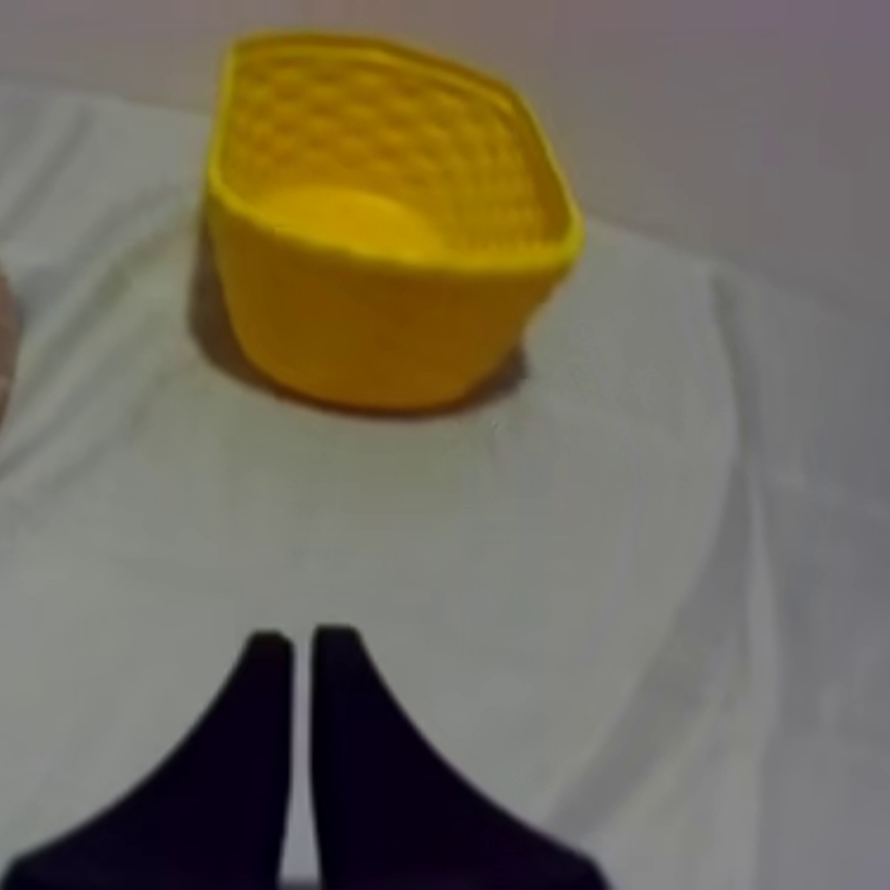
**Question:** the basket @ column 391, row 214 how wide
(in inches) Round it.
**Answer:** The basket @ column 391, row 214: about 6 in.

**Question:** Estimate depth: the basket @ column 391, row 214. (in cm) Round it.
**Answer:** Approximately 57 cm.

